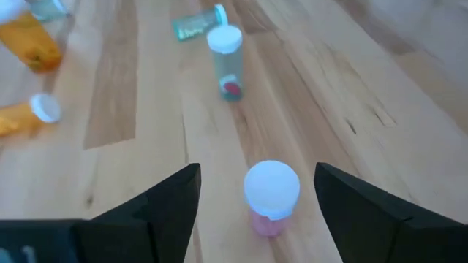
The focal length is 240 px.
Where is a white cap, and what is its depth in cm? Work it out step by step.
Location: (224, 35)
Edges: (207, 39), (242, 39)
Apparent size = 242 - 207 = 35 px
Real size ≈ 2.7 cm
Depth = focal length * real size / apparent size = 240 * 2.7 / 35 = 18.5 cm
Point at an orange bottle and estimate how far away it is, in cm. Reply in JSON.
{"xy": [25, 116], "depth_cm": 21.0}
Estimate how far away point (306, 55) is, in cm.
25.6
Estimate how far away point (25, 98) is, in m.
0.247
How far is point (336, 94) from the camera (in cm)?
22.1
